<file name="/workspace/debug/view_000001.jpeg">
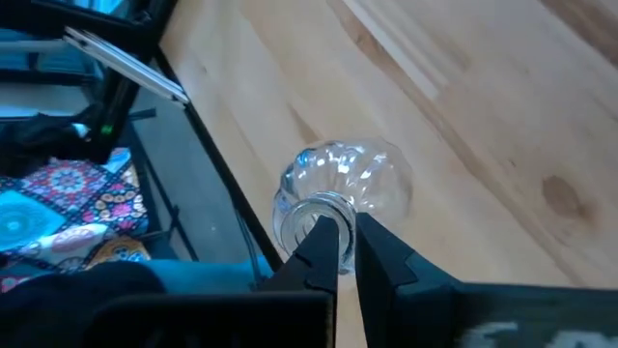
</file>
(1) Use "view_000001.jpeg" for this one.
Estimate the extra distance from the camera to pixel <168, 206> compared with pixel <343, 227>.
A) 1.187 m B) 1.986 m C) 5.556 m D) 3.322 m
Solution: B
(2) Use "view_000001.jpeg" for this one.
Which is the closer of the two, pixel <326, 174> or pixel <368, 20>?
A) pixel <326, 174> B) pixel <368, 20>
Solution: A
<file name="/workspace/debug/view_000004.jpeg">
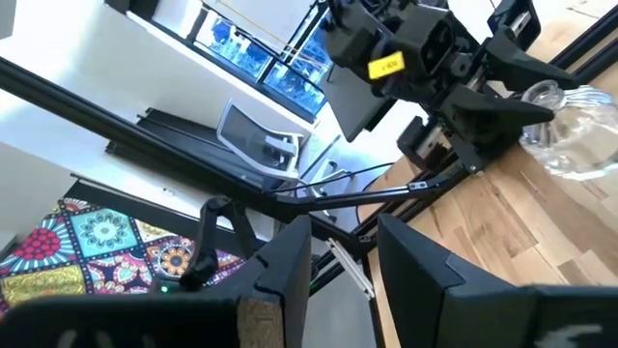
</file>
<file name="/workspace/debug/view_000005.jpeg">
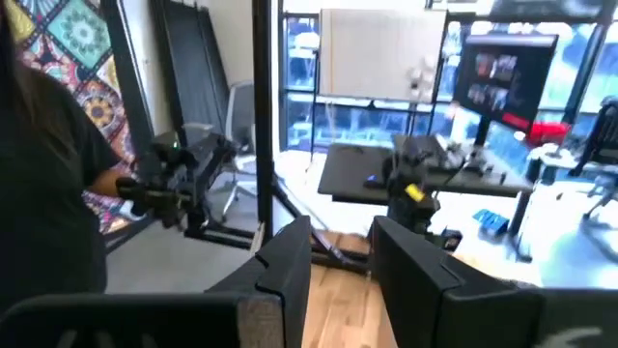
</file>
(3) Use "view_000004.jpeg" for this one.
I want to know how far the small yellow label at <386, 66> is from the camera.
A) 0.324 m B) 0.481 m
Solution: A
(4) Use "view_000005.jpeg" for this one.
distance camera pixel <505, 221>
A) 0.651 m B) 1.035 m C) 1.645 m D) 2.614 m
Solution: D
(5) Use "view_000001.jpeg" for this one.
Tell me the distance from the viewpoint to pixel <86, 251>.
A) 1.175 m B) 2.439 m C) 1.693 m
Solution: C
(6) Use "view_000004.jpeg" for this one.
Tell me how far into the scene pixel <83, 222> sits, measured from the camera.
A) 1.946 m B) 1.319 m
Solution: A
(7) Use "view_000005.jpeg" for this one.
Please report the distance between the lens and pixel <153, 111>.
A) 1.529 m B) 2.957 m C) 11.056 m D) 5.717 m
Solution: B
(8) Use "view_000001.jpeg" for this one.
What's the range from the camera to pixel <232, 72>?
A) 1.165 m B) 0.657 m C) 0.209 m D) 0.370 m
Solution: D
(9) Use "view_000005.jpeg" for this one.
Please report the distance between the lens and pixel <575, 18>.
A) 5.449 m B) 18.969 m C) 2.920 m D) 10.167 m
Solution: C
